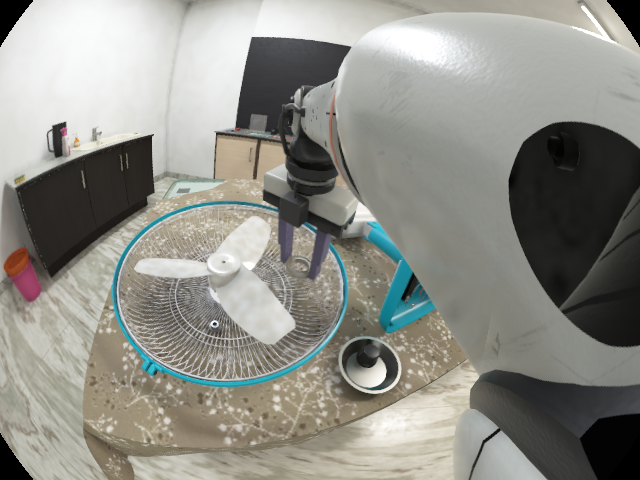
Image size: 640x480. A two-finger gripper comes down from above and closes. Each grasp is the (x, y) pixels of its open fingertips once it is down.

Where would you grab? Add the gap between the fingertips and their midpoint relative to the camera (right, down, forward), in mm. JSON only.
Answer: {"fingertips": [[339, 343], [375, 371]], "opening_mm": 88, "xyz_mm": [68, 215, 368]}

